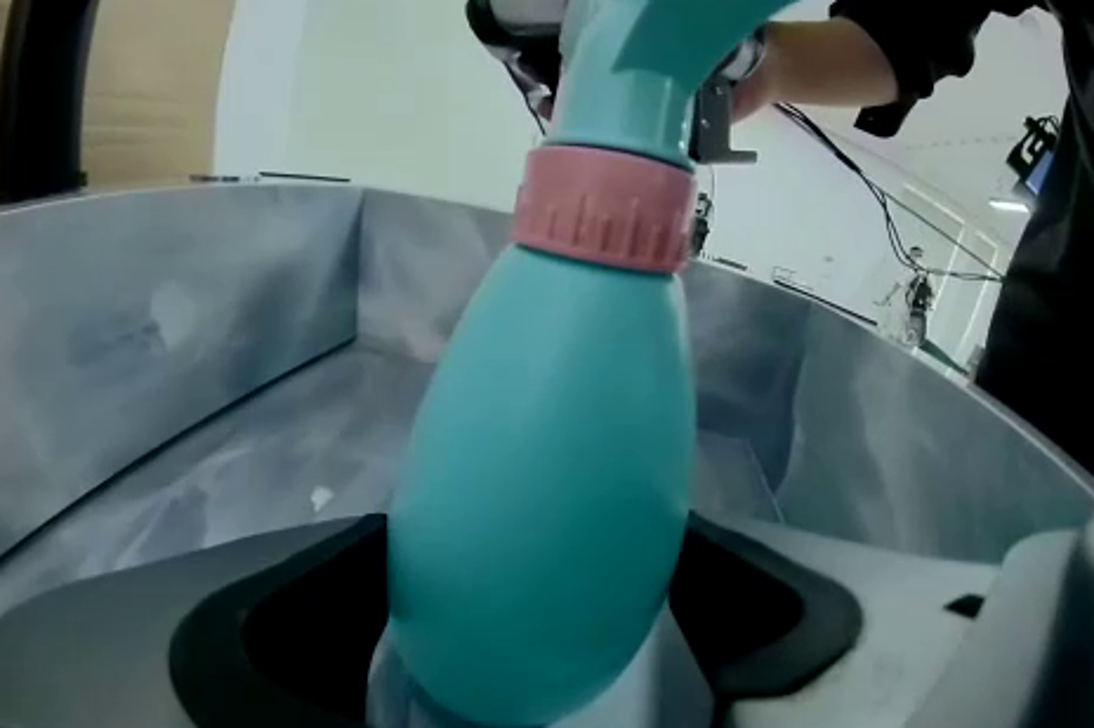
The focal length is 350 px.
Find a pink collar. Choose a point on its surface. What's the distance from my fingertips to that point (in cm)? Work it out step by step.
Where the fingertips would meet: pixel (555, 504), depth ≈ 11.0 cm
Pink collar: pixel (604, 208), depth ≈ 5.2 cm
Forward = object depth − fingertip depth = 5.2 − 11.0 = -5.8 cm
Right of the fingertips ≈ 0.3 cm
Down from the fingertips ≈ -7.4 cm
Straight-line distance = √(forward² + right² + down²) = √((-5.8)² + 0.3² + (-7.4)²) = 9.4 cm
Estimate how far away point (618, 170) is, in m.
0.051
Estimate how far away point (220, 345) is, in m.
0.169
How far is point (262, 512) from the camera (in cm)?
13.6
